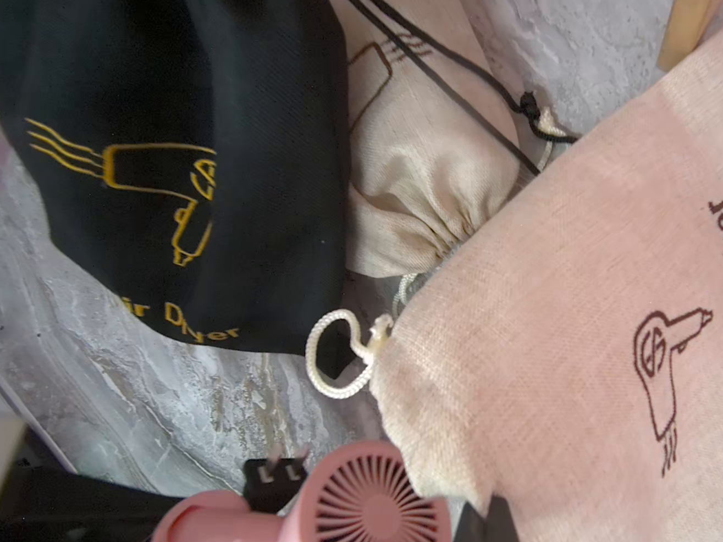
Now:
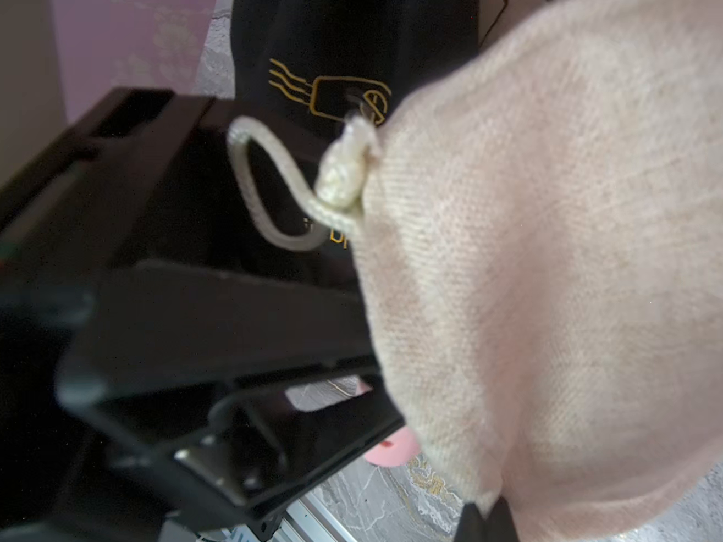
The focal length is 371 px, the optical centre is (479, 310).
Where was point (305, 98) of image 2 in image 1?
[95, 169]
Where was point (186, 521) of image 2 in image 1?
moved
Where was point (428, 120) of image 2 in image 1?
moved
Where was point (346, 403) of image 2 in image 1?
moved
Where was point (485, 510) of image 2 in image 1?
on the gripper
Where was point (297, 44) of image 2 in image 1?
[67, 104]
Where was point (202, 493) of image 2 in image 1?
moved
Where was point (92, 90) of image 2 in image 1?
out of view
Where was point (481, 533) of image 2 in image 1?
on the gripper
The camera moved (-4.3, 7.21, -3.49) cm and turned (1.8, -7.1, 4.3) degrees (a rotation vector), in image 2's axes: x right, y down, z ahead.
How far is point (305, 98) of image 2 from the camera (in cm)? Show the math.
Match in image 1: (95, 169)
Lens distortion: small, but non-square pixels can throw off triangulation
Estimated depth: about 20.3 cm
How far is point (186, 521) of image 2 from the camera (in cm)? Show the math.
Match in image 1: it moved, so can't triangulate
Estimated depth: about 8.8 cm
